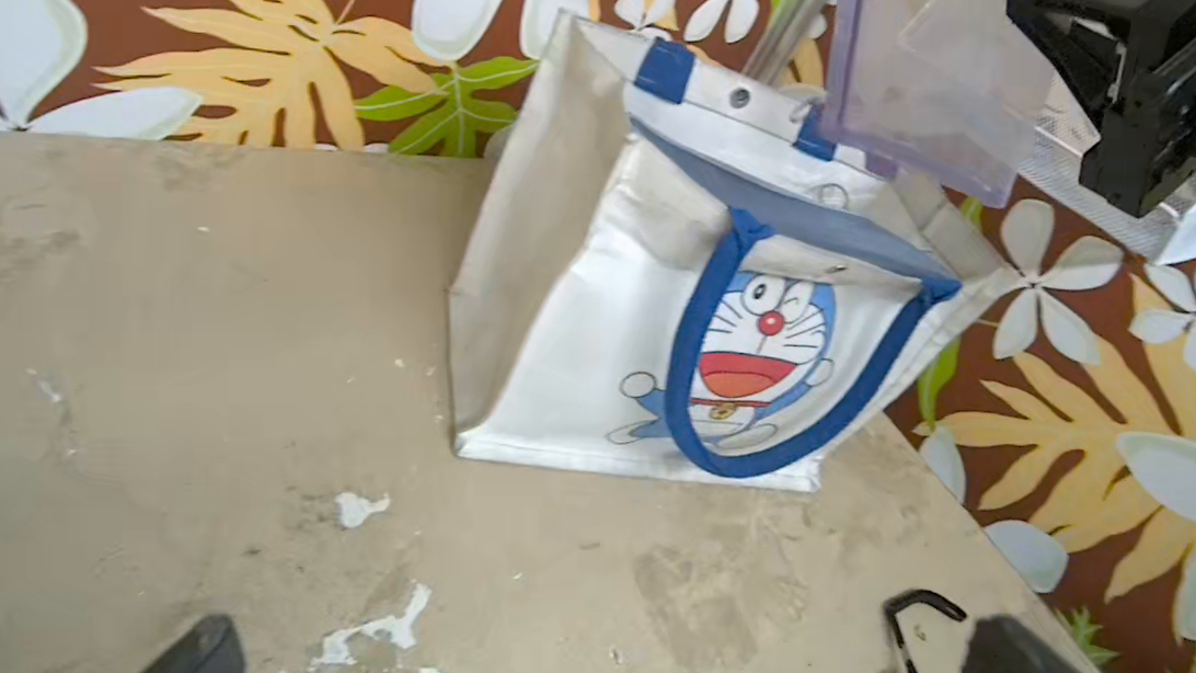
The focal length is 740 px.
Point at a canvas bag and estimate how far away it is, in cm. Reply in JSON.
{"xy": [587, 300], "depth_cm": 42.8}
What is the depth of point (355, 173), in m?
0.64
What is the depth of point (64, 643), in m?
0.31
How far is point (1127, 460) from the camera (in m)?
0.65
